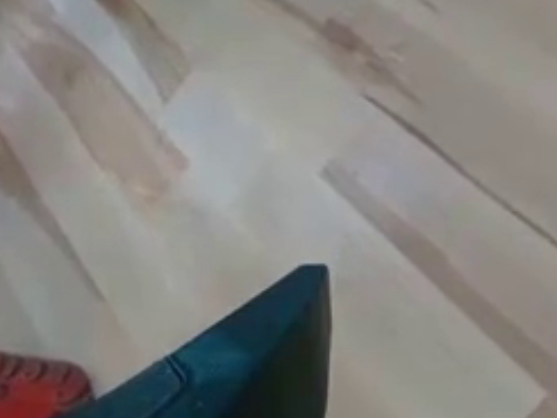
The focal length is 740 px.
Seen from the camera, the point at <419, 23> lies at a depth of 35.5 centimetres.
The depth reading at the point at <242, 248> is 38.4 centimetres.
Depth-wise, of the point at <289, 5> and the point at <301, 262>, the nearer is the point at <301, 262>.
